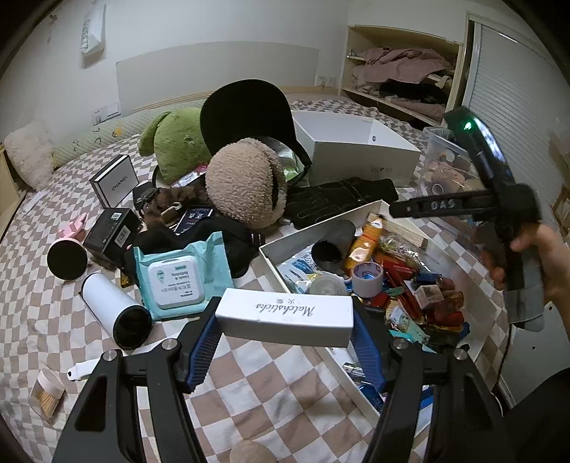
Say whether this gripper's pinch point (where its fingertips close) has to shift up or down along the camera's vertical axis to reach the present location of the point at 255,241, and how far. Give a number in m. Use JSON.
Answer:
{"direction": "up", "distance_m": 0.039}

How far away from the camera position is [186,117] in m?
0.35

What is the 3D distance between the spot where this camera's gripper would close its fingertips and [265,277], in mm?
193

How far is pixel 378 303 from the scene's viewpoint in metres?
0.26

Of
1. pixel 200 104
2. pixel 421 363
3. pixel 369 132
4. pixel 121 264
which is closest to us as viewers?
pixel 421 363

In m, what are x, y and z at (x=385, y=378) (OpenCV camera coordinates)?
(0.036, 0.047, 0.060)

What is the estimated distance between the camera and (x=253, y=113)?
0.34 meters

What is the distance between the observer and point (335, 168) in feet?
1.49

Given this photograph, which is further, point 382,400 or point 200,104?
point 200,104

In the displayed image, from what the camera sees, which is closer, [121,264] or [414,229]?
[121,264]

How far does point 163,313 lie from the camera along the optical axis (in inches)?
10.07

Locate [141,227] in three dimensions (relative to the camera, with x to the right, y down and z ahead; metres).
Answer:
(-0.277, -0.032, 0.365)

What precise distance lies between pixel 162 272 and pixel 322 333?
0.24m

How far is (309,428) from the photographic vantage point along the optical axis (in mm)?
178

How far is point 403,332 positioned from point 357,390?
0.10 metres

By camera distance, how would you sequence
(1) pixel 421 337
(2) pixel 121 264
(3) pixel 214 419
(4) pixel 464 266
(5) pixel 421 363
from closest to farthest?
(5) pixel 421 363 < (3) pixel 214 419 < (1) pixel 421 337 < (2) pixel 121 264 < (4) pixel 464 266

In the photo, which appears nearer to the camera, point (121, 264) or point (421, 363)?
point (421, 363)

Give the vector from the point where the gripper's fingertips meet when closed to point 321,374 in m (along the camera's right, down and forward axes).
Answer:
(0.046, 0.121, 0.094)

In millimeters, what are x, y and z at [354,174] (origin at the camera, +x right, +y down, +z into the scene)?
(167, -163, 473)

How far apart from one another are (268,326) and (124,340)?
0.25 meters

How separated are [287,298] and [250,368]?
180 millimetres

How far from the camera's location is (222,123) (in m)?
0.32

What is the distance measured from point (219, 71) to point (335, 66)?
2.626 feet

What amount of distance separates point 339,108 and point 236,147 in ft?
3.36

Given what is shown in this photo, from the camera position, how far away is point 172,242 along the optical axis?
29.7 centimetres

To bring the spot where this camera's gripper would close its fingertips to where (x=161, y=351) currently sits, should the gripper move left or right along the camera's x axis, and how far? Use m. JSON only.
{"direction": "left", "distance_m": 0.047}

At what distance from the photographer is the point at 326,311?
9.5cm
